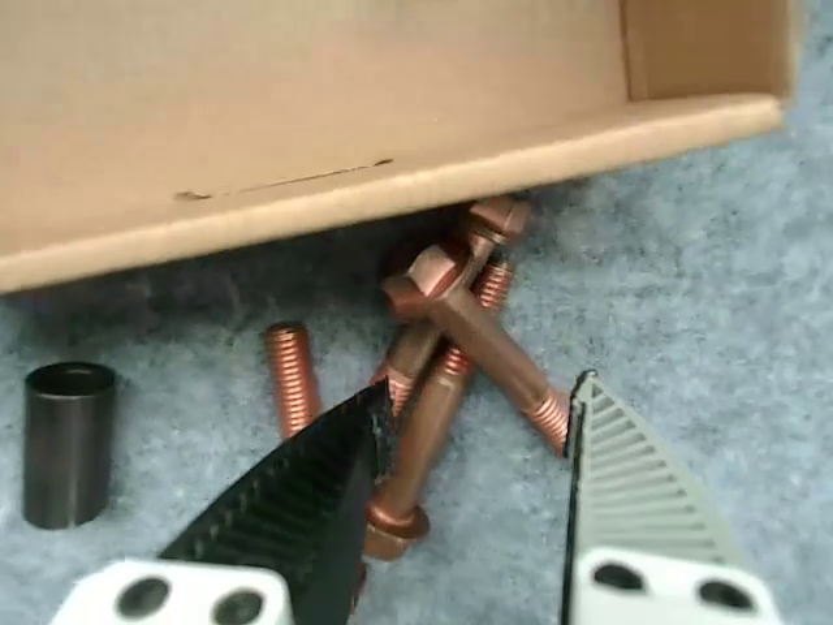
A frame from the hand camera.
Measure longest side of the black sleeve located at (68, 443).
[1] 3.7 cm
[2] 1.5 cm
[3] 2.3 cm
[1] 3.7 cm
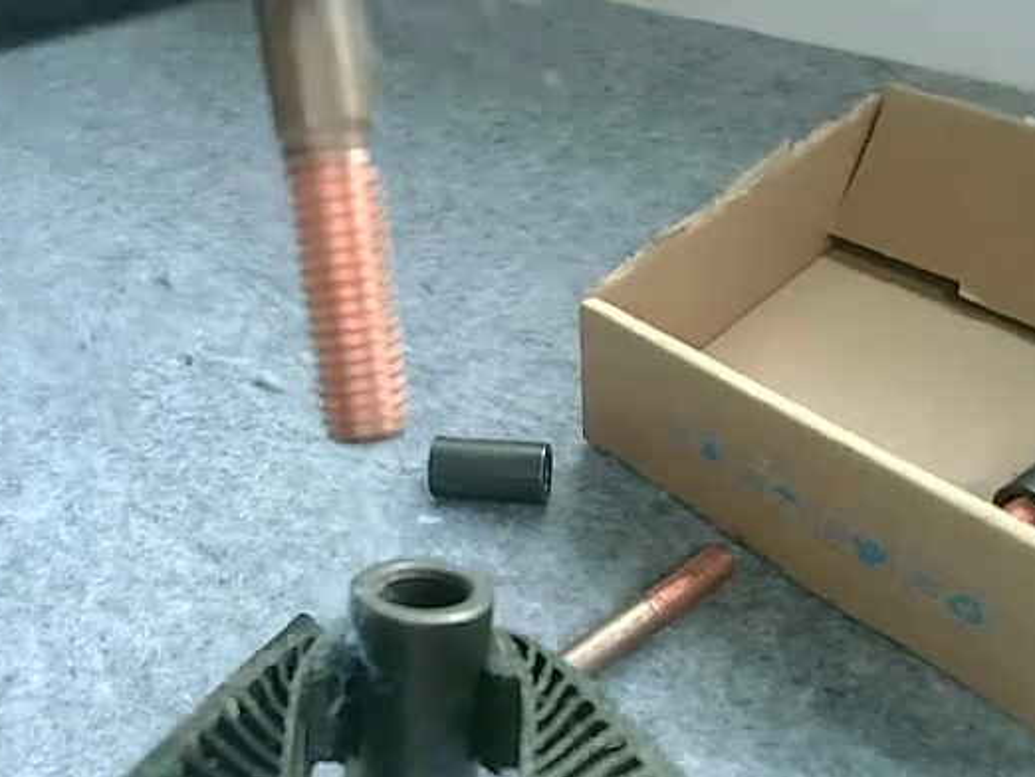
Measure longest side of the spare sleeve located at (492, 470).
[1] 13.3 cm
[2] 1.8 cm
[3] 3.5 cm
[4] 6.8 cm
[3] 3.5 cm
